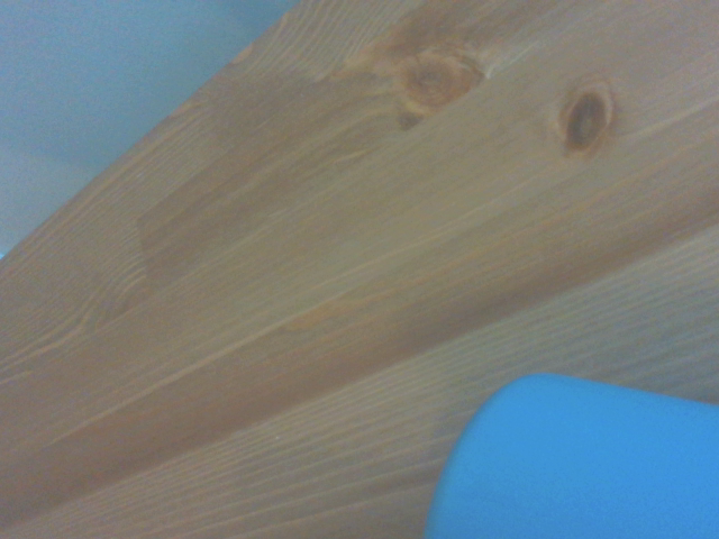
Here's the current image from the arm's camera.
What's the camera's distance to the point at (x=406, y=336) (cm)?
23.8
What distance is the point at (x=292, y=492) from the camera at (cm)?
26.1
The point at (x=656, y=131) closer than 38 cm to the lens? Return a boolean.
true
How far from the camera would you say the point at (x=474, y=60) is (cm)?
23.6
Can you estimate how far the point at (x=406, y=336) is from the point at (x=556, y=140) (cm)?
8.2
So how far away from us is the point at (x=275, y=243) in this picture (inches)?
11.2
